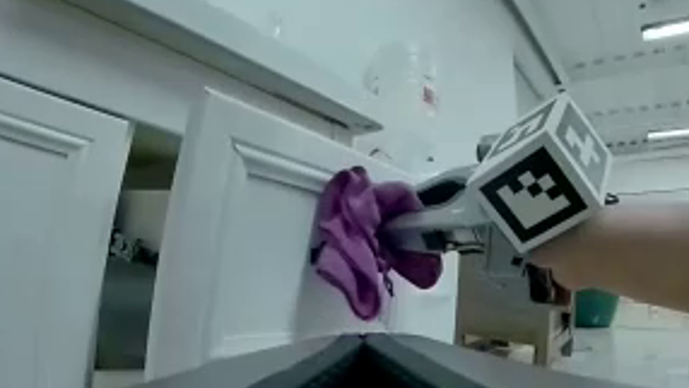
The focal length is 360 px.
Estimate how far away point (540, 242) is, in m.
0.224
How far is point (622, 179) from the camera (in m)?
4.746
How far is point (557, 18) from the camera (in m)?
3.277
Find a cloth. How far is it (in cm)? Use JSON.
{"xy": [355, 261], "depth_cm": 28.8}
